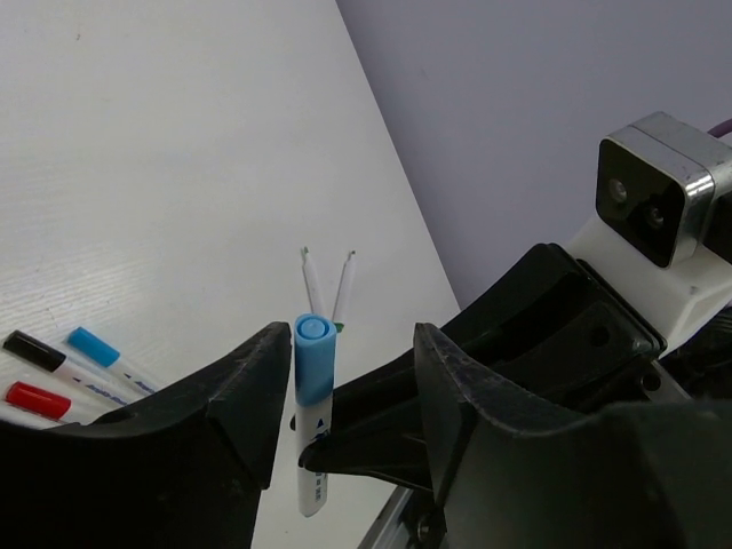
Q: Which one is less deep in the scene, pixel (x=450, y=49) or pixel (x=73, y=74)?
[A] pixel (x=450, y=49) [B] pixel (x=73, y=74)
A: [B] pixel (x=73, y=74)
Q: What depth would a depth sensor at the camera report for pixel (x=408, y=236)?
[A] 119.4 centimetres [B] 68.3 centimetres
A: [B] 68.3 centimetres
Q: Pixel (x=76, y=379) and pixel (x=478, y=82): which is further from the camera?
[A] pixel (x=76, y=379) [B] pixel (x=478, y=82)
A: [B] pixel (x=478, y=82)
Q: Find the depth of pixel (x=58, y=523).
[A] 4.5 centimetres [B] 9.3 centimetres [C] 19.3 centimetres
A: [A] 4.5 centimetres
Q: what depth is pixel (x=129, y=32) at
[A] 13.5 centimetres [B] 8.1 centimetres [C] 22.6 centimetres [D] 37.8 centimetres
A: [D] 37.8 centimetres
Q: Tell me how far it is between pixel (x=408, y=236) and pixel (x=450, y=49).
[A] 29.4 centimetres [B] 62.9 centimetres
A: [A] 29.4 centimetres
